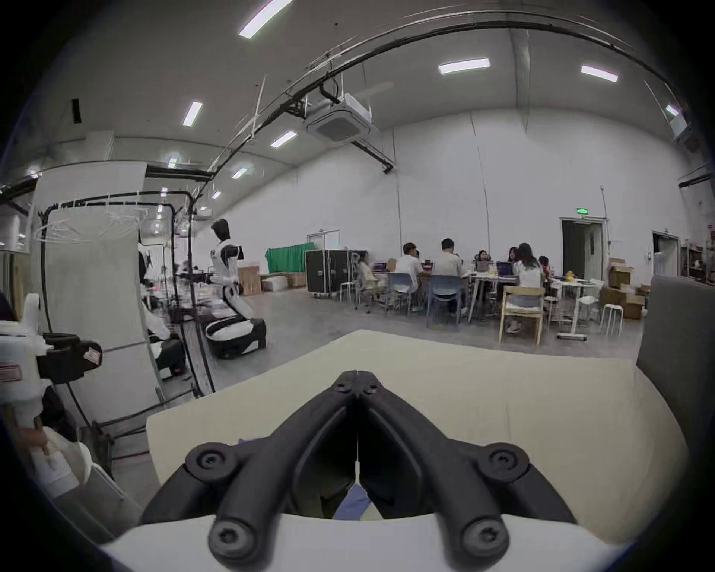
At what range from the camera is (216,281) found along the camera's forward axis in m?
1.836

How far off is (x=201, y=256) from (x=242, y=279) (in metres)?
3.354

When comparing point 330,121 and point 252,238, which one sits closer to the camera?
point 330,121

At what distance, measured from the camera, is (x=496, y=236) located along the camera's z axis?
184.37 inches

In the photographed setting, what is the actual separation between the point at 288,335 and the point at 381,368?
7.447 feet

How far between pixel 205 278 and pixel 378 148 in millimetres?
6848

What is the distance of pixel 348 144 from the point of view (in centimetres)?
686.7

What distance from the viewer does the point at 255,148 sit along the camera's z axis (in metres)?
6.272

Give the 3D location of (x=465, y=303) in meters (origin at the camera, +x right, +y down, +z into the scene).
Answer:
(1.812, 0.291, 3.252)

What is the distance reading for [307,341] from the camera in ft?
8.884

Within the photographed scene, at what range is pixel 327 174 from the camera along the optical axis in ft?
24.878

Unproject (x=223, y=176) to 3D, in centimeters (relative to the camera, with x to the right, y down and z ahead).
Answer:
(-597.6, -491.2, 747.3)

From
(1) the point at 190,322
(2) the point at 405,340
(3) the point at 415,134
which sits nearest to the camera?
(2) the point at 405,340

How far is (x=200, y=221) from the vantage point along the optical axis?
735.5 cm

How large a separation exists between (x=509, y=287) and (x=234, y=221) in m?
10.570

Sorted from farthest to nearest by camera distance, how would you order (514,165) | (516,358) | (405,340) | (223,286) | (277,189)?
1. (277,189)
2. (514,165)
3. (223,286)
4. (405,340)
5. (516,358)

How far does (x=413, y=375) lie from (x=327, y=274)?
4734 millimetres

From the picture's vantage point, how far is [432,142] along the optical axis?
5196 millimetres

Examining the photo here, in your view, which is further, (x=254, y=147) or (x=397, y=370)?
(x=254, y=147)

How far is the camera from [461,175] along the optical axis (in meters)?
4.942

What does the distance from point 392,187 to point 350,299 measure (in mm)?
3814

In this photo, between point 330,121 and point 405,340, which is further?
point 330,121

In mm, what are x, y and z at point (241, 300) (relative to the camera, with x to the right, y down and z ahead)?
(-1364, 169, 2253)
